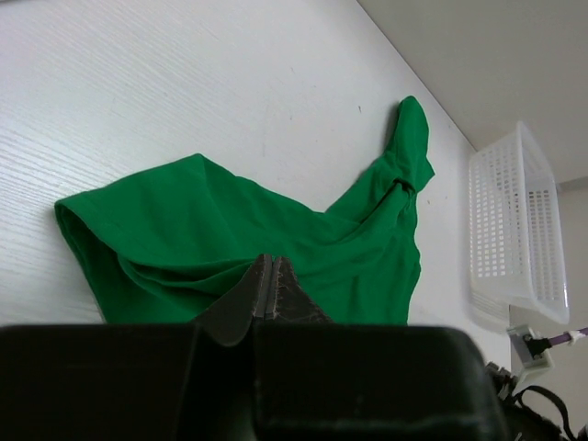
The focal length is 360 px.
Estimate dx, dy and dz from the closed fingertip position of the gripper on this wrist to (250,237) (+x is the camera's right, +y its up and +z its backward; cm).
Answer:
(-2.8, 0.5, -17.6)

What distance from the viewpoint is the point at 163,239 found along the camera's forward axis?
0.860 feet

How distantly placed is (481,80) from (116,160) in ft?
2.01

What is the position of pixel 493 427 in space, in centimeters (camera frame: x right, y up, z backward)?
(1.7, -1.6, -2.9)

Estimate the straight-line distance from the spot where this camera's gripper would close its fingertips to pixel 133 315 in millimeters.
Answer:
141

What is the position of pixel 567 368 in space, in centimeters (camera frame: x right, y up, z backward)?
(57.1, -29.5, -72.7)

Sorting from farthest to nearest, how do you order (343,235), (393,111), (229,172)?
(393,111) > (343,235) > (229,172)

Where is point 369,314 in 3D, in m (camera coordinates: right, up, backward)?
(0.100, -0.110, -0.436)

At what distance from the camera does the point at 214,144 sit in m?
0.32

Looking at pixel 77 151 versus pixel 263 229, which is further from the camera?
pixel 263 229

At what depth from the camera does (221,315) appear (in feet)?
0.28

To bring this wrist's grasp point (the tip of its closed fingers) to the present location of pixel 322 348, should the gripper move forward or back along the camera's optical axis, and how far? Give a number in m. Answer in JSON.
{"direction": "back", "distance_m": 0.117}

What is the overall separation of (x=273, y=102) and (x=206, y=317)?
327 mm

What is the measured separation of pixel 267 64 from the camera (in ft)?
1.24

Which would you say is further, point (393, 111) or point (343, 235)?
point (393, 111)

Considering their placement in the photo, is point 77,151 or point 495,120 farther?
point 495,120

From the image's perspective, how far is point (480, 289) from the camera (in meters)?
0.66

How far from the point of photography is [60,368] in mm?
32

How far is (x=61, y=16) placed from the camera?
24.5 cm

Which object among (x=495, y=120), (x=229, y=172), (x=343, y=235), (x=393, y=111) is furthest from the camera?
(x=495, y=120)

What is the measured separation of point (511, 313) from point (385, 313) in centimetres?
50.5

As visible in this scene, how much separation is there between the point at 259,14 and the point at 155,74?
0.16m

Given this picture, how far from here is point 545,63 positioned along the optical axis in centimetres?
56.7

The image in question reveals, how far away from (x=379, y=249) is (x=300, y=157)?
0.468 ft

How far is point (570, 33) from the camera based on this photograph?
520 millimetres

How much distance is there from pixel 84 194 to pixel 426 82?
0.60 metres

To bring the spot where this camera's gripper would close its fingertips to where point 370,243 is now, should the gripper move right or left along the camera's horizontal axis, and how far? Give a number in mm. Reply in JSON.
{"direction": "right", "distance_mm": 100}
